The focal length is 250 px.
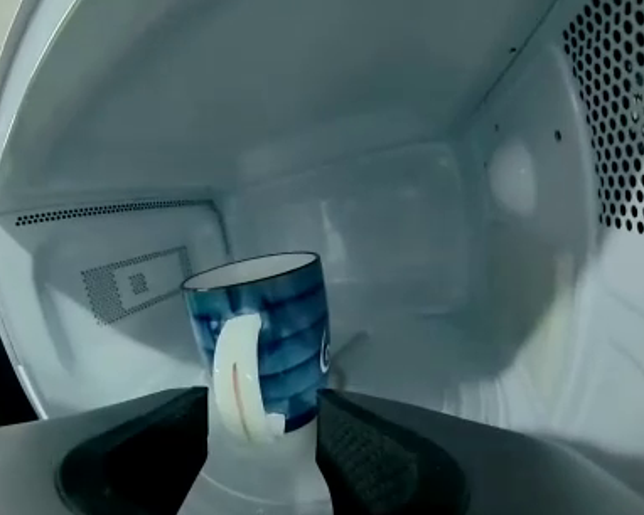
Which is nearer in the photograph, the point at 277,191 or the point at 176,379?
the point at 176,379

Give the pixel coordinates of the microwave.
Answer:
(572,335)

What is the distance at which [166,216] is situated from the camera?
243 mm

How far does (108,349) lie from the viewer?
166mm

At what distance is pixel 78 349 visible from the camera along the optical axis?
13.6 centimetres

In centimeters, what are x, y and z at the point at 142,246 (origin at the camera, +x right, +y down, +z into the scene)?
(-18.0, -1.2, 21.8)

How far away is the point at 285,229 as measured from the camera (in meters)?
0.309

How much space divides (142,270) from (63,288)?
88 mm

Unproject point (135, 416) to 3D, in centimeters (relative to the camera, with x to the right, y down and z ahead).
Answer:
(-5.0, 4.5, 5.2)

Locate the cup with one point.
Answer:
(287, 322)

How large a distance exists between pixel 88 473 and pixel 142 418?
0.076ft

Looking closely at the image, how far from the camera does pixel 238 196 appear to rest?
0.312 metres

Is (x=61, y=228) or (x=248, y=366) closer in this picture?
(x=248, y=366)

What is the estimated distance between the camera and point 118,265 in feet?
0.626

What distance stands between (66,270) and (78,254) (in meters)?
0.017

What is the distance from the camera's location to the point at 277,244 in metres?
0.319

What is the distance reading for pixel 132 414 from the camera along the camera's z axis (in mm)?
52

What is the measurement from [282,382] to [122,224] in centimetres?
20.8

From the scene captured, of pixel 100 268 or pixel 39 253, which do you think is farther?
pixel 100 268
